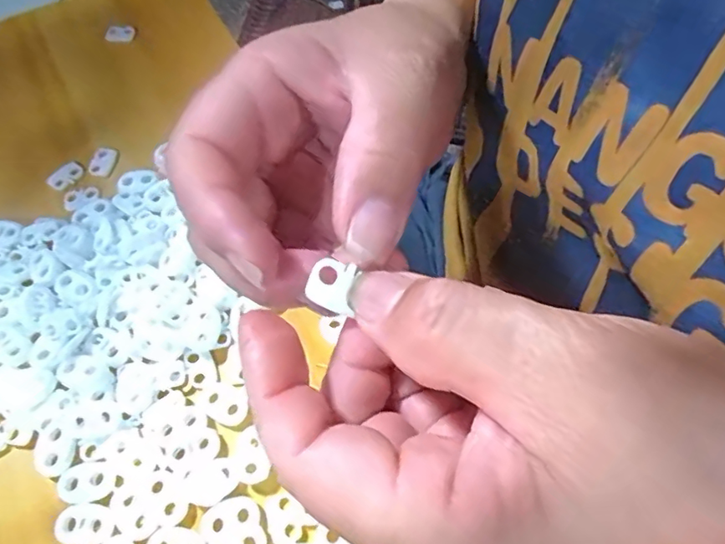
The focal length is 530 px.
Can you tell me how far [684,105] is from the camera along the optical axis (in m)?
0.154

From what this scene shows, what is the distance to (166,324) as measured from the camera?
24.3 cm

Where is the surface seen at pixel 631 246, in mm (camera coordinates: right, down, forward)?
(84, -8, 168)

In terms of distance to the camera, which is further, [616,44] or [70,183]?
[70,183]

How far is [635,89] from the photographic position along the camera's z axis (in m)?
0.164

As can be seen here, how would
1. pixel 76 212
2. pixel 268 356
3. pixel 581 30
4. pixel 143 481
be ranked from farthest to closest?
pixel 76 212, pixel 143 481, pixel 581 30, pixel 268 356

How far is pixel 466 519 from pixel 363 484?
21 millimetres

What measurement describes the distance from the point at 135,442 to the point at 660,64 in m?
0.235

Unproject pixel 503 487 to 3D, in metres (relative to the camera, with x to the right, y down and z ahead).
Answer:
(0.026, 0.040, 0.100)

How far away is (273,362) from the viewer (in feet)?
0.412

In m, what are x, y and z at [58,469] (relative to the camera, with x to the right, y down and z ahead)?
(-0.126, 0.082, 0.220)

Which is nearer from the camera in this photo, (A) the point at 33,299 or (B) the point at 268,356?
(B) the point at 268,356

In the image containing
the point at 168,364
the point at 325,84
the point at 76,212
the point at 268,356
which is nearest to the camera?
the point at 268,356

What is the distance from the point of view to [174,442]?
223 mm

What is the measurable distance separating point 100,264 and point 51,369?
0.054 m

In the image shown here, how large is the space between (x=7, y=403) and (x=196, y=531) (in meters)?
0.103

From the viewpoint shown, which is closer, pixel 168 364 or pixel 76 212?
pixel 168 364

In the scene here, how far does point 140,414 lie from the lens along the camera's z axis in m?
0.228

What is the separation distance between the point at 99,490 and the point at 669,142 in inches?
9.49

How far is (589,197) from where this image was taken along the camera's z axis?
0.178 meters

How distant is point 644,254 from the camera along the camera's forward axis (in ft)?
0.543

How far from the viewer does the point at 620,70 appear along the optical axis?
166 mm

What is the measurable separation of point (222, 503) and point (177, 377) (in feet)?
0.189
